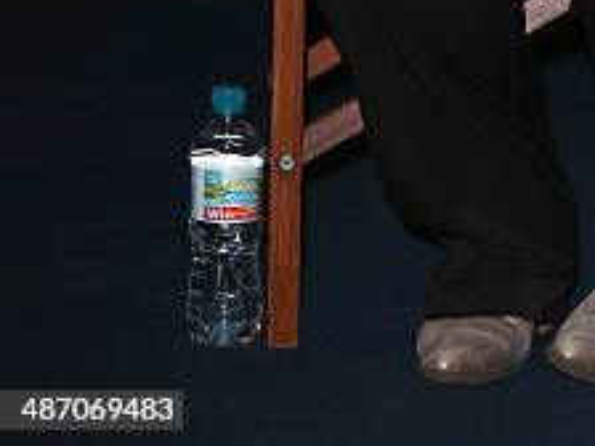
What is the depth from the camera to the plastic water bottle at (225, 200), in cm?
502.3
